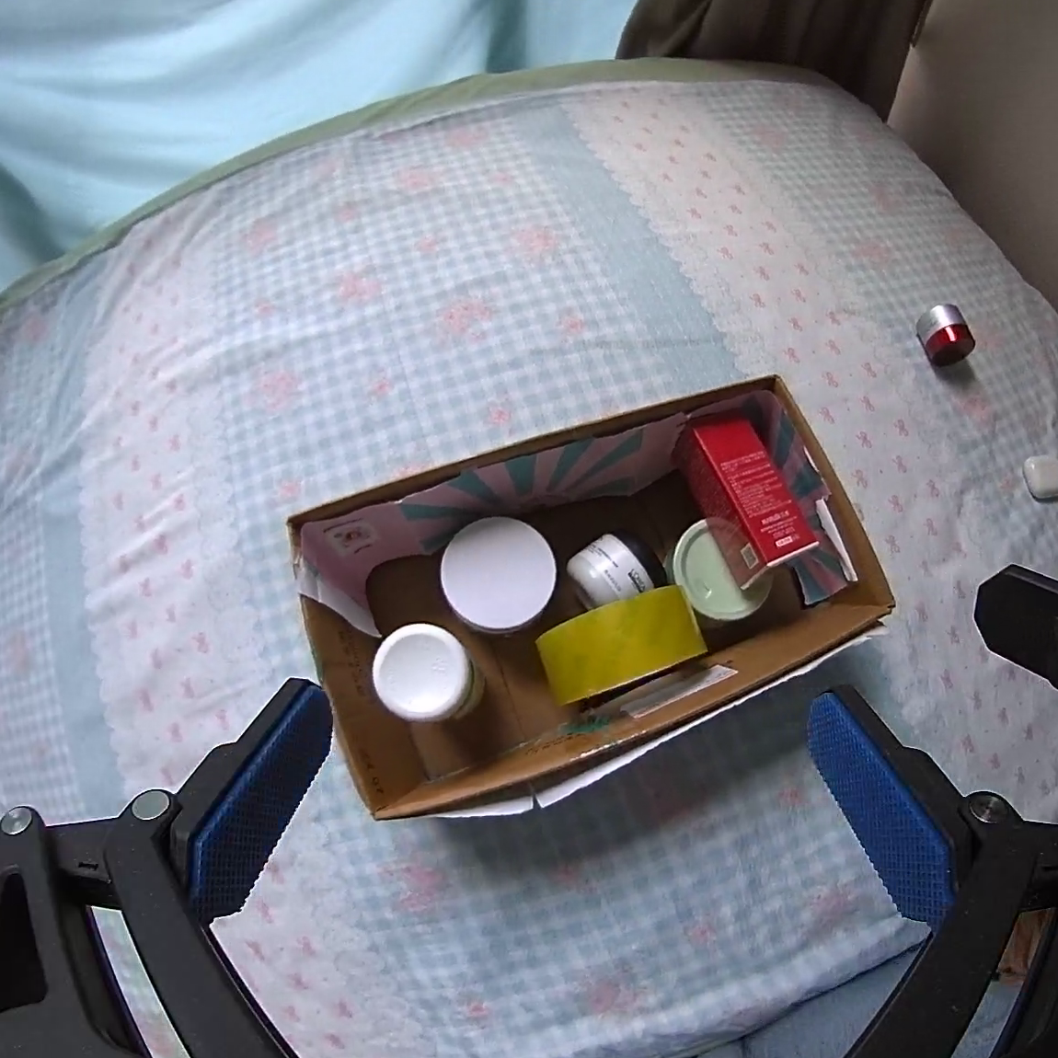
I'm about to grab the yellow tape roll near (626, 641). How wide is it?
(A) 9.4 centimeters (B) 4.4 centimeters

B

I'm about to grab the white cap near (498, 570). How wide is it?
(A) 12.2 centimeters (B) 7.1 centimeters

B

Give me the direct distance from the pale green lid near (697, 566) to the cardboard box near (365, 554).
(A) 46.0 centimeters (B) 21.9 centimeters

B

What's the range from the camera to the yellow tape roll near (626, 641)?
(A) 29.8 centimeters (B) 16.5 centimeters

A

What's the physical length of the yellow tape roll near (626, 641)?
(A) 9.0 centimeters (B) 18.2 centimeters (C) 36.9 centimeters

A

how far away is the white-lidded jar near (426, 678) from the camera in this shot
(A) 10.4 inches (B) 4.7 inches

A

